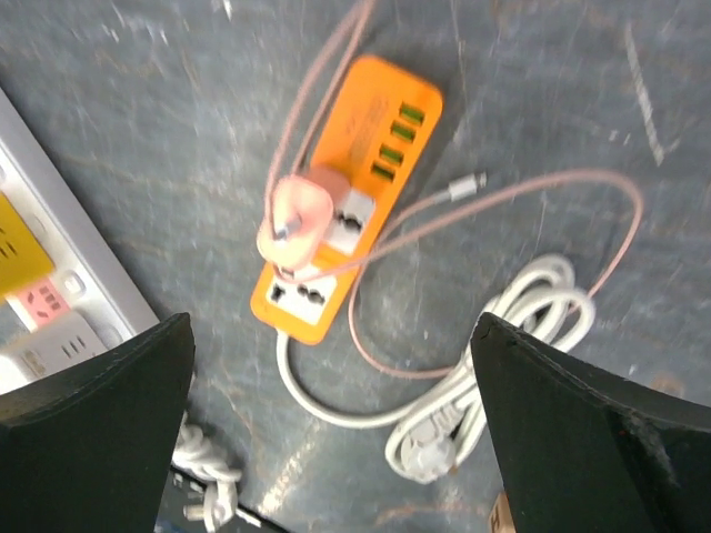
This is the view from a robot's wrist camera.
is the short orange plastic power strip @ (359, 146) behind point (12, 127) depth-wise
No.

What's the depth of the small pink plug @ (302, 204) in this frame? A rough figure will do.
21 centimetres.

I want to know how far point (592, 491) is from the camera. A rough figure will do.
8 centimetres.

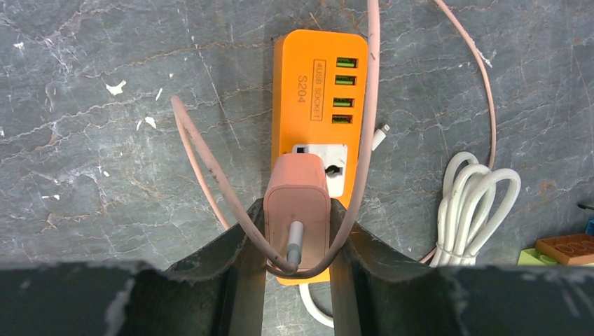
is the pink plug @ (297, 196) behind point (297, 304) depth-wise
No.

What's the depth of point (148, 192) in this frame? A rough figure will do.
19 centimetres.

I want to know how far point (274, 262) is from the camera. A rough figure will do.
10 centimetres.

